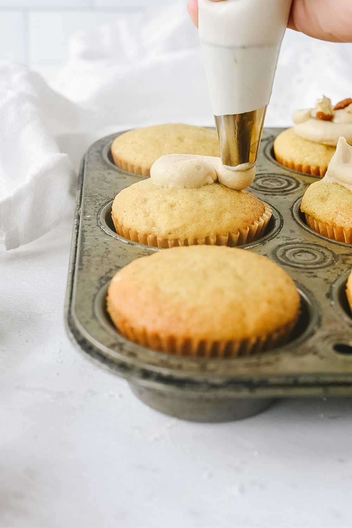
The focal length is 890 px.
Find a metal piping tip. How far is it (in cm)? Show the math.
Location: (240, 136)
Opposite edges: (228, 166), (252, 110)
Size in the image = √((252 - 228)² + (166 - 110)²) = 61 px
Real size ≈ 2.6 cm
Distance = focal length · real size / size in the image = 890 · 2.6 / 61 = 37.9 cm
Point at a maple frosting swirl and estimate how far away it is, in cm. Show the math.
Location: (199, 172)
Opposite edges: (151, 169), (255, 175)
Size in the image = √((255 - 151)² + (175 - 169)²) = 104 px
Real size ≈ 4.9 cm
Distance = focal length · real size / size in the image = 890 · 4.9 / 104 = 41.9 cm
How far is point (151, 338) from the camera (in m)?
0.33
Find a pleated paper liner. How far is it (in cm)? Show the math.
Location: (207, 344)
Opposite edges: (120, 332), (285, 342)
Size in the image = √((285 - 120)² + (342 - 332)²) = 165 px
Real size ≈ 6.2 cm
Distance = focal length · real size / size in the image = 890 · 6.2 / 165 = 33.4 cm
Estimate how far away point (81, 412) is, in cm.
35.2
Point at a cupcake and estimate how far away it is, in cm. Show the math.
Location: (203, 302)
Opposite edges: (107, 299), (299, 306)
Size in the image = √((299 - 107)² + (306 - 299)²) = 192 px
Real size ≈ 7.3 cm
Distance = focal length · real size / size in the image = 890 · 7.3 / 192 = 33.8 cm
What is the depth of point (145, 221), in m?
0.41
